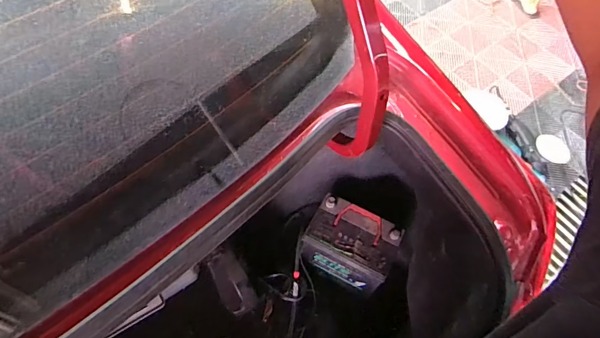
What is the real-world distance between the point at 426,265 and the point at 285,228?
1.634 feet

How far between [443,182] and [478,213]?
0.06 m

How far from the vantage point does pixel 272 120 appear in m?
0.48

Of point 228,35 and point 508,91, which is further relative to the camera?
point 508,91

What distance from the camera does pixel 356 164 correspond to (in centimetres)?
90.0

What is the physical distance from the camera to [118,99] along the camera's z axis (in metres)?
0.41

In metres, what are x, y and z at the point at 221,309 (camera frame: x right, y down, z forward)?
(-0.189, 0.335, 0.962)

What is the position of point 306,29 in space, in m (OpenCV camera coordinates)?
(0.009, -0.181, 0.524)

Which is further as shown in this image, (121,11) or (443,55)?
(443,55)

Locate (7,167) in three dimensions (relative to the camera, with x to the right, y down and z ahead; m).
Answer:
(-0.262, -0.002, 0.361)

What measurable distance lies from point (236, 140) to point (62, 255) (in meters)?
0.20

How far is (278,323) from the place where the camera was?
0.93 m

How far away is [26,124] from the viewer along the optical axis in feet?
1.21

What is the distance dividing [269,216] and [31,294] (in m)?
0.75

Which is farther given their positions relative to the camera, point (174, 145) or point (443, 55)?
point (443, 55)

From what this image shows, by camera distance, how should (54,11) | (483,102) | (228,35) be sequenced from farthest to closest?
1. (483,102)
2. (228,35)
3. (54,11)

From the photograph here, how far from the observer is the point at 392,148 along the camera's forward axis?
0.65 metres

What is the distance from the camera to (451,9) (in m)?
2.59

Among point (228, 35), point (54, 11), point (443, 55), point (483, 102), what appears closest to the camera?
point (54, 11)

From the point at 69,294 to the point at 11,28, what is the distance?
253mm

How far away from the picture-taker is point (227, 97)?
1.489 feet

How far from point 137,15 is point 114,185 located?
0.18 meters

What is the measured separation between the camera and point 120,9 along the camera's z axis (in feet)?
1.36
